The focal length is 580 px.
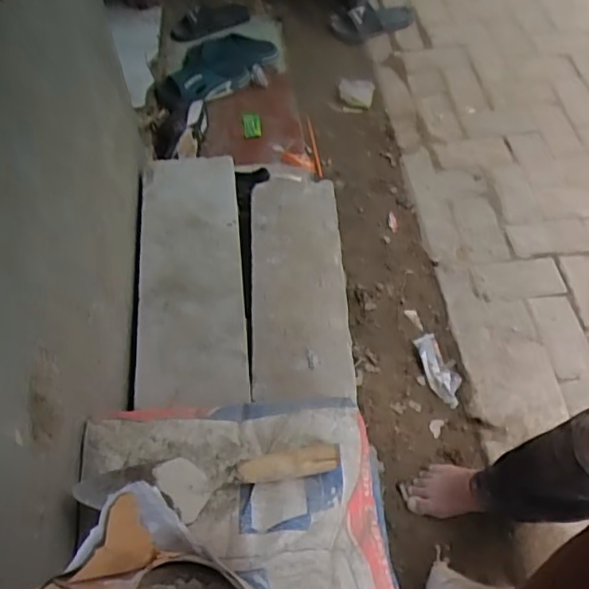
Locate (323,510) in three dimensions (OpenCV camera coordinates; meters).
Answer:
(0.036, 0.265, 0.711)

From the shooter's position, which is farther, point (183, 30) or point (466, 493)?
point (183, 30)

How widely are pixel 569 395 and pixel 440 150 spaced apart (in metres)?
0.690

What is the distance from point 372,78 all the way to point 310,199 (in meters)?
0.575

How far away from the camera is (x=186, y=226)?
3.755 ft

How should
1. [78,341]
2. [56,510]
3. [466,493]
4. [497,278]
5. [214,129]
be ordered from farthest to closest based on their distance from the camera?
[214,129] > [497,278] > [466,493] > [78,341] > [56,510]

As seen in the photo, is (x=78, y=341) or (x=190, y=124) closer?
(x=78, y=341)

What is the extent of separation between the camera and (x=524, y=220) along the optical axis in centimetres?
139.6

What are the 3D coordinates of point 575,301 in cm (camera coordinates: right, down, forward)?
(62.3, 1.5, 128.5)

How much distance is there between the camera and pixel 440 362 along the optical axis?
1.209 metres

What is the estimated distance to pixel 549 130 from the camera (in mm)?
1521

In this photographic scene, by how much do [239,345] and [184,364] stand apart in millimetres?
102

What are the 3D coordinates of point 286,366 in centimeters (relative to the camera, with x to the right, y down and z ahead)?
(-1.4, 13.6, 109.5)

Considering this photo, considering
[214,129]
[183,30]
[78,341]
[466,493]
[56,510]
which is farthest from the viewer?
[183,30]

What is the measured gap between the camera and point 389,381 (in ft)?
3.902

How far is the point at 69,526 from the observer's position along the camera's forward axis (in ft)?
2.132

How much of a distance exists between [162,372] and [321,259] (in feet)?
1.407

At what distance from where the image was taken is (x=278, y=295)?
3.825 ft

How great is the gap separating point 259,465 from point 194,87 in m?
1.160

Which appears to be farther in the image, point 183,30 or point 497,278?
point 183,30

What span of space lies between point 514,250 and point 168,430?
3.135 feet

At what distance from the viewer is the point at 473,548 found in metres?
1.026

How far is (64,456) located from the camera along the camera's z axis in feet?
2.212
